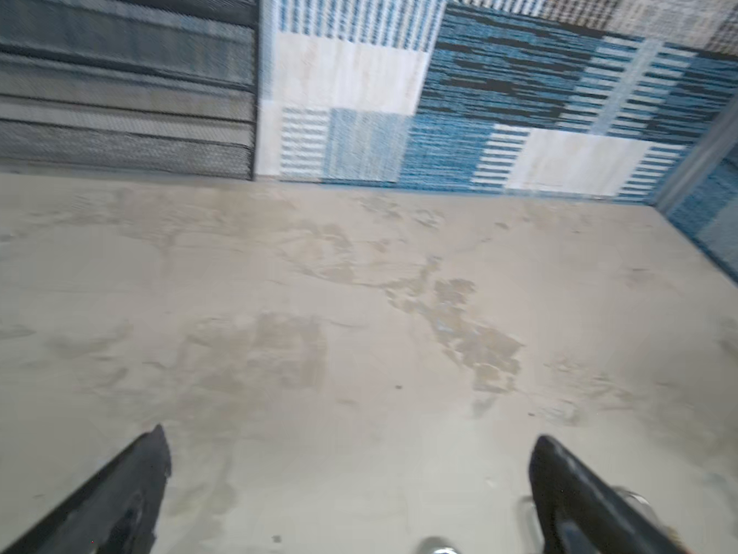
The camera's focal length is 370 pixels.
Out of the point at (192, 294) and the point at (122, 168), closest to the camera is the point at (192, 294).
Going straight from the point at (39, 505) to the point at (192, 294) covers 19 cm.
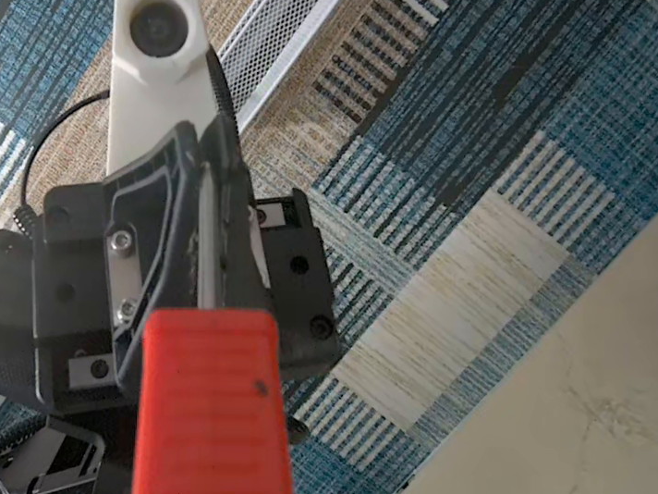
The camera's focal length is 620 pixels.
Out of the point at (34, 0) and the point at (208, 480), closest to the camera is the point at (208, 480).
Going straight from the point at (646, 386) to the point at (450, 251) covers 22 cm.
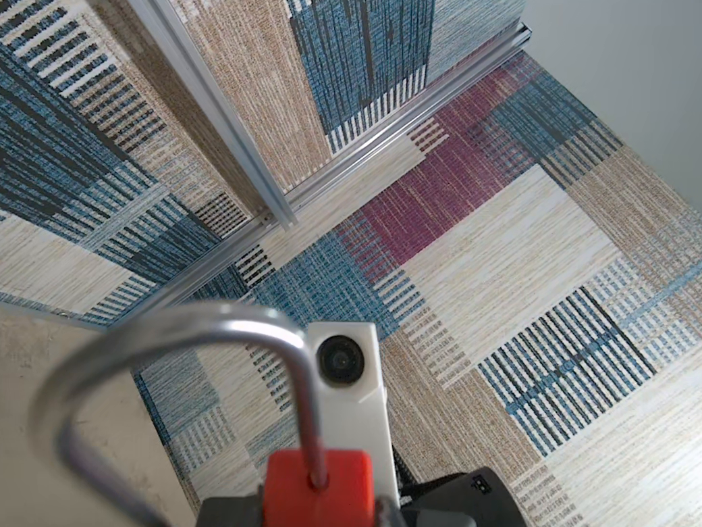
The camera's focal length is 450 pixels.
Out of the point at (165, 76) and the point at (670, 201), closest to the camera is the point at (165, 76).
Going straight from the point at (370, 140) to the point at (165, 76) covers 43 cm.
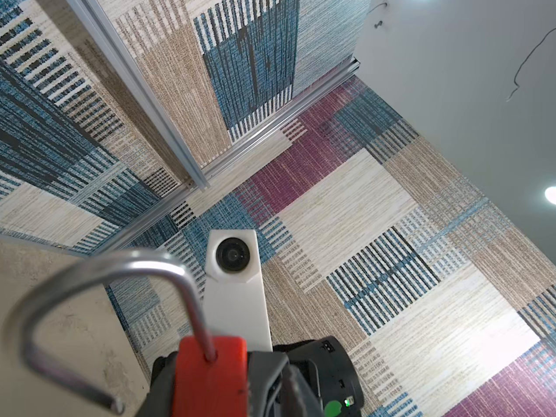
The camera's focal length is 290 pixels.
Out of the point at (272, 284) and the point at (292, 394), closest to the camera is the point at (292, 394).
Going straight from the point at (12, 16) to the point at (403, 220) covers 84 cm.
